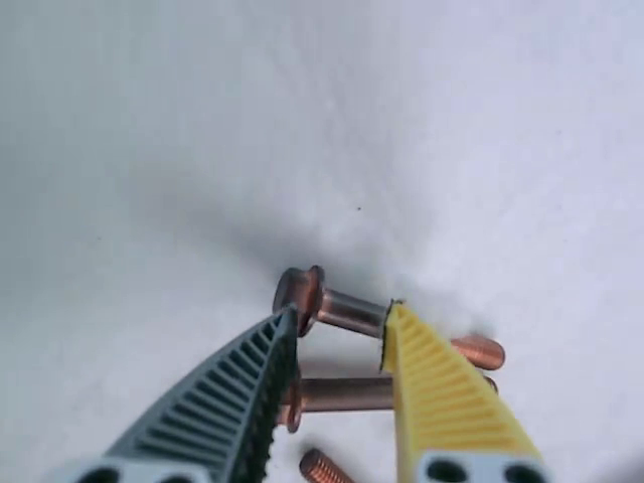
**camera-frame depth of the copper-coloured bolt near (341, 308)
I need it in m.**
around 0.13m

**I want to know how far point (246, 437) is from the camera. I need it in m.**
around 0.09m

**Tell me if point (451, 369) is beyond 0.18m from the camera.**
no

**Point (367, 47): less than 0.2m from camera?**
yes

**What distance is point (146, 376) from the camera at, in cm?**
around 14cm

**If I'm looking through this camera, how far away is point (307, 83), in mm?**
around 128mm

